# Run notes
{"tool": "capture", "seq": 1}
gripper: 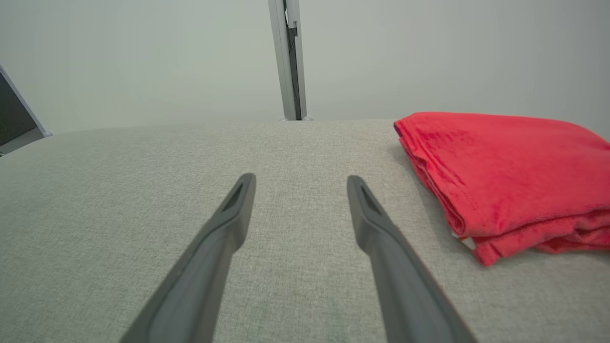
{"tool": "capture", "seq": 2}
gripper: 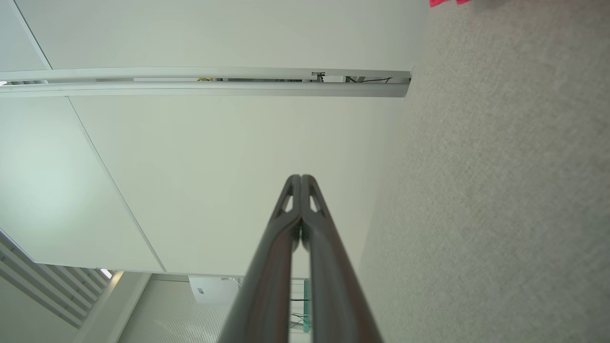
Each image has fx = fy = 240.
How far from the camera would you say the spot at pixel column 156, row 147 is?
31.1 inches
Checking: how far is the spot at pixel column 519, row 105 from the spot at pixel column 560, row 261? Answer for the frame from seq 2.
3.7 inches
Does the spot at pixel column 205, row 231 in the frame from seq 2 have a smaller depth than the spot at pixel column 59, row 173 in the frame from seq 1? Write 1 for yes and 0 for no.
0
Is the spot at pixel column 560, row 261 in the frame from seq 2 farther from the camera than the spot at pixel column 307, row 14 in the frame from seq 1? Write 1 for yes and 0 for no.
0
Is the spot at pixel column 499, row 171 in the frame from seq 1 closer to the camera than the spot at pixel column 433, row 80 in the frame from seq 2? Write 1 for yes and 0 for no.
1
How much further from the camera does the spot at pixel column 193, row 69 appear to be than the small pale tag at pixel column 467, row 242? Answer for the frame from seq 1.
20.1 inches
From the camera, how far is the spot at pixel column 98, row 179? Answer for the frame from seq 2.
34.0 inches
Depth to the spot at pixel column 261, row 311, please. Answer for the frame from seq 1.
6.0 inches
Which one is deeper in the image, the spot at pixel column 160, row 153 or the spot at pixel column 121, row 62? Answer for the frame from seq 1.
The spot at pixel column 121, row 62
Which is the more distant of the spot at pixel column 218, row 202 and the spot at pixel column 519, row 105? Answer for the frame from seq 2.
The spot at pixel column 218, row 202
